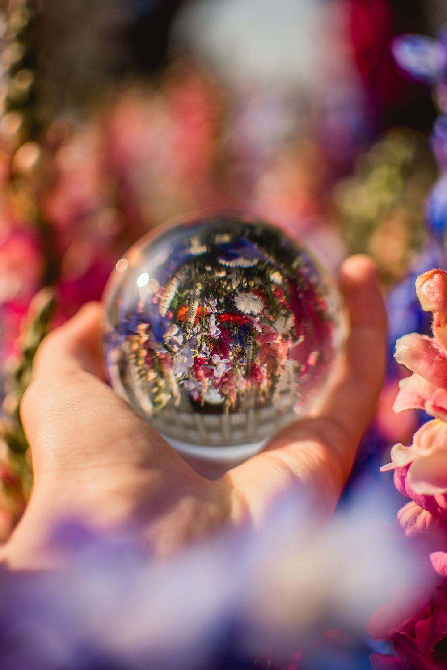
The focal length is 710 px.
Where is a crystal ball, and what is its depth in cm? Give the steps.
Position in the image: (221, 331)
Endpoints: (217, 458), (223, 214)
Size in pixels = √((223 − 217)² + (458 − 214)²) = 244 px
Real size ≈ 8.0 cm
Depth = focal length × real size ÷ size in pixels = 710 × 8.0 ÷ 244 = 23.3 cm
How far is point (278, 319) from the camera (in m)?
0.225
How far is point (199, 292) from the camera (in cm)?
22.2
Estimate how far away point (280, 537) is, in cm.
21.3
